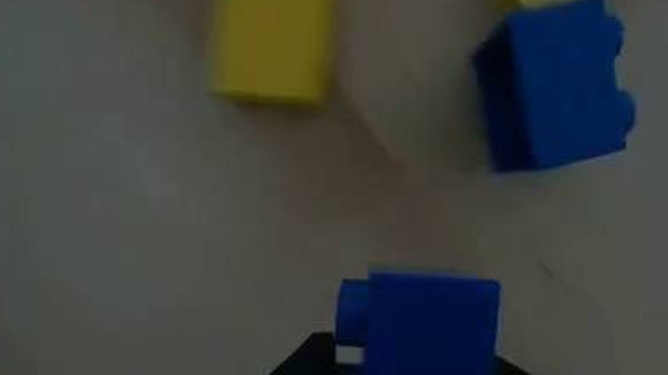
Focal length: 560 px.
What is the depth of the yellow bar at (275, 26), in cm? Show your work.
Real size ≈ 2.6 cm
Opposite edges: (217, 26), (332, 26)
Apparent size = 332 − 217 = 115 px
Depth = focal length × real size / apparent size = 560 × 2.6 / 115 = 12.7 cm
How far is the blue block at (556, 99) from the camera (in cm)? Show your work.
Real size ≈ 3.1 cm
Opposite edges: (541, 9), (568, 161)
Apparent size = √((568 − 541)² + (161 − 9)²) = 154 px
Depth = focal length × real size / apparent size = 560 × 3.1 / 154 = 11.3 cm
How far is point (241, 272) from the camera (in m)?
0.150
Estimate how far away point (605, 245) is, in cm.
14.8
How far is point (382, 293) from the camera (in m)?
0.081
